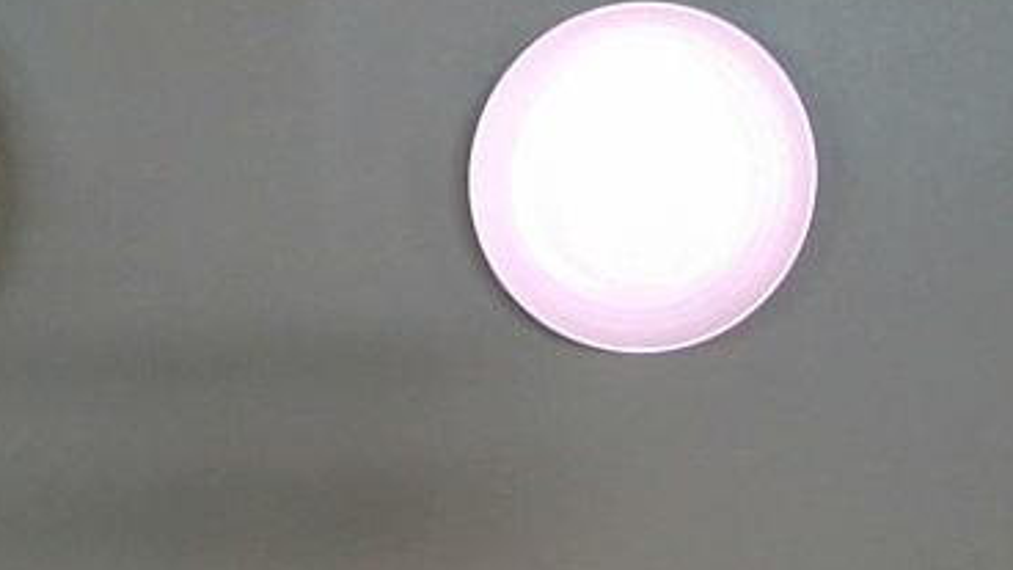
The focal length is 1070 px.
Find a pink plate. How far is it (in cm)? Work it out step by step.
Location: (642, 163)
Endpoints: (518, 301), (766, 54)
Size in pixels = √((766 − 518)² + (301 − 54)²) = 350 px
Real size ≈ 19.8 cm
Distance from the camera = focal length × real size ÷ size in pixels = 1070 × 19.8 ÷ 350 = 60.5 cm
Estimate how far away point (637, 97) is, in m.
0.616
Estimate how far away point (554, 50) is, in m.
0.602
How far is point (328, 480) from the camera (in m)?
0.664
